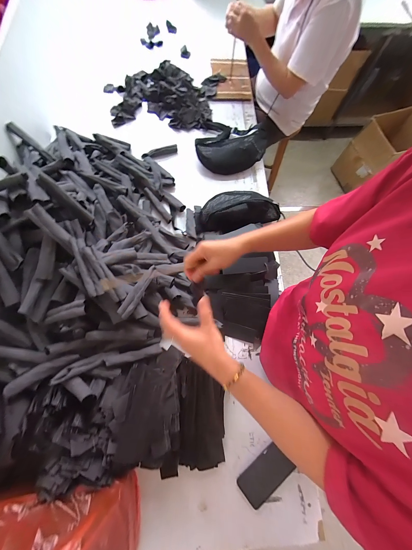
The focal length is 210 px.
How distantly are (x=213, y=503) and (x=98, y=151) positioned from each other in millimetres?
1120

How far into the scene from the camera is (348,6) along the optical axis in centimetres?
68.4

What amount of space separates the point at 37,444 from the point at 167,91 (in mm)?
1269

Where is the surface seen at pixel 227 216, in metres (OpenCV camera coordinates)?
(0.076, -0.205, 0.725)

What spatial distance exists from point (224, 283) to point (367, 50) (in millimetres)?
1789

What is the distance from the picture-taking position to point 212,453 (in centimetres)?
54.0

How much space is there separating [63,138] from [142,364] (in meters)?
0.83

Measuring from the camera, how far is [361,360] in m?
0.23

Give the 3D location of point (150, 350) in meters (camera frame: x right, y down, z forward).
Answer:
(-0.160, 0.217, 0.590)

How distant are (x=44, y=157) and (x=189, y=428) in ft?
3.13

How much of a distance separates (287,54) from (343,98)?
1055 mm

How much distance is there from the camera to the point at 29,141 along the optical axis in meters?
0.67

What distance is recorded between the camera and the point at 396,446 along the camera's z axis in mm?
197

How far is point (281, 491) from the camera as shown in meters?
0.54

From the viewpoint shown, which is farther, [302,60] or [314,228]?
[302,60]

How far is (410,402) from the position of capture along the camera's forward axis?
18.7cm

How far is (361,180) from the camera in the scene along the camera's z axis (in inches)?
63.74

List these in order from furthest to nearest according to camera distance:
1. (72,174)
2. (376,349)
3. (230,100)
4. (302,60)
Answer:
(230,100) > (302,60) > (72,174) > (376,349)

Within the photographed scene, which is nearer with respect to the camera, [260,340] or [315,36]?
[260,340]

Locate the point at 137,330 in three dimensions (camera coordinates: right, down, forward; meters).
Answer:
(-0.192, 0.156, 0.579)

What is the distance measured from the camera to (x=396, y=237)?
0.23m

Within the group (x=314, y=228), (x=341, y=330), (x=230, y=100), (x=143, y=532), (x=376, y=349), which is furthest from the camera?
(x=230, y=100)
